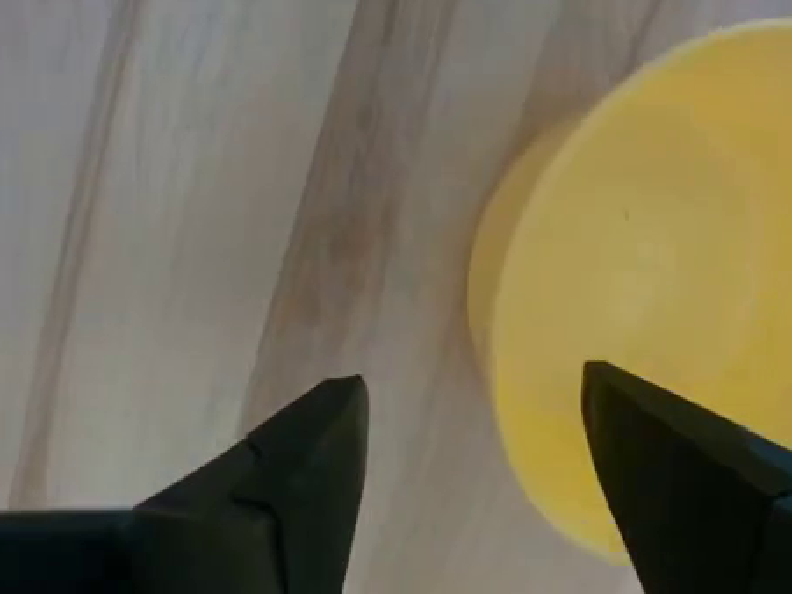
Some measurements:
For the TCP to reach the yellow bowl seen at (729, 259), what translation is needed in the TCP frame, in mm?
right: 80 / up: 6 / forward: 61
